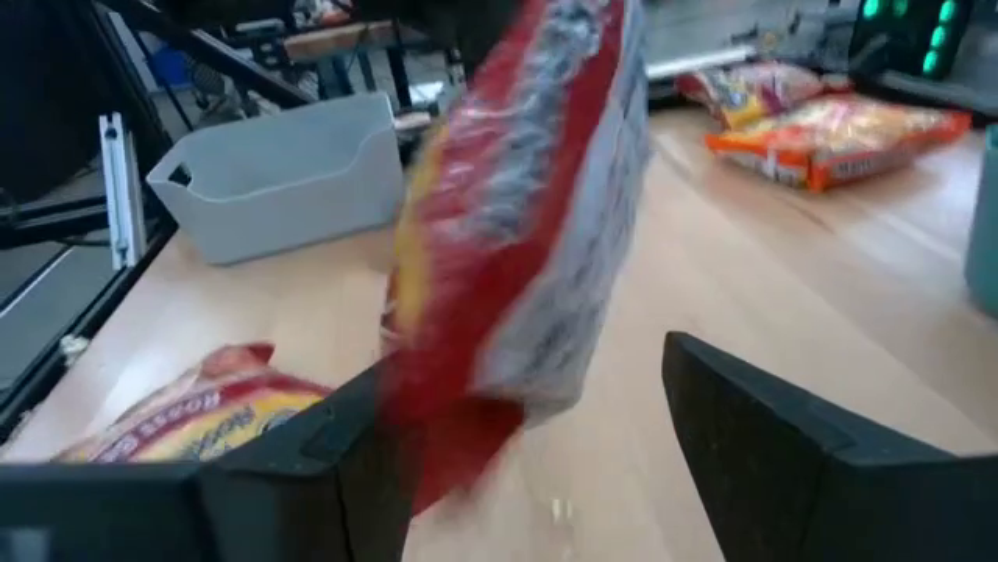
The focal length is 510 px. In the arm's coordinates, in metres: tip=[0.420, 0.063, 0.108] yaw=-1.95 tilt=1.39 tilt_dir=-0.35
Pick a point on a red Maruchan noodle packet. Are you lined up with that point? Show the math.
Red Maruchan noodle packet: pixel (847, 138)
Where the gripper would land if lowered straight down: (549, 368)
Gap right in the picture ≈ 0.231 m
Gap up in the picture ≈ 0.278 m
Picture right, in the arm's axes = (cos(yaw), sin(yaw)) = (cos(-1.95), sin(-1.95)) = (-0.370, -0.929)
Picture up, in the arm's axes = (-sin(yaw), cos(yaw)) = (0.929, -0.370)
Move = gap right * picture right + gap up * picture up = 0.231 * (-0.370, -0.929) + 0.278 * (0.929, -0.370) = (0.173, -0.317) m
New position = tip + move = (0.420, 0.063) + (0.173, -0.317) = (0.593, -0.254) m
Length of the move = sqrt(0.173^2 + (-0.317)^2) = 0.361 m
Lined up (within 0.02 m)? 0.361 >= 0.02, so no
